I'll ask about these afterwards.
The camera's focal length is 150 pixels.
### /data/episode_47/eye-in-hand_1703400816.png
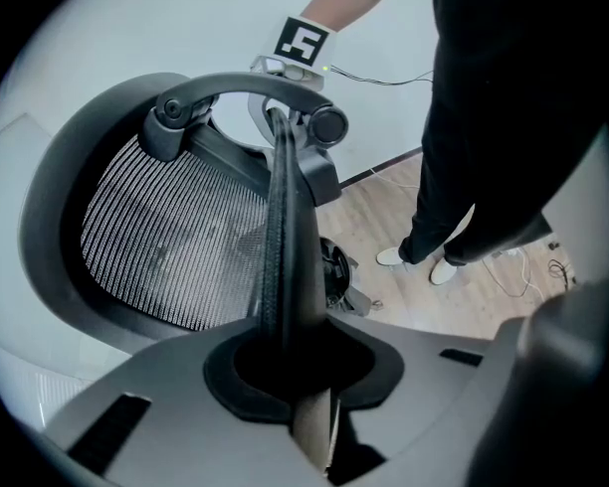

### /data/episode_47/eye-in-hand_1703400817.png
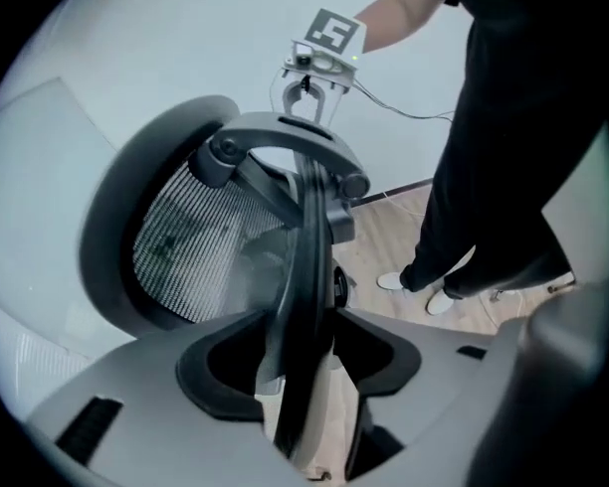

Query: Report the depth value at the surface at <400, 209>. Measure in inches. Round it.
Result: It's about 48 in away.
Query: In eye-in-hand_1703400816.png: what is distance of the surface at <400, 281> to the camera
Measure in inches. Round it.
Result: Approximately 35 in.
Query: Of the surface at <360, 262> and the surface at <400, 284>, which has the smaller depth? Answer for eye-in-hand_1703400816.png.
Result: The surface at <400, 284> is closest.
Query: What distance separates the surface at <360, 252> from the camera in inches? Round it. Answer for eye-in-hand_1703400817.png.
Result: 47 in.
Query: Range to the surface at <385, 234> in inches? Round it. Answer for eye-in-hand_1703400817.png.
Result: About 47 in.
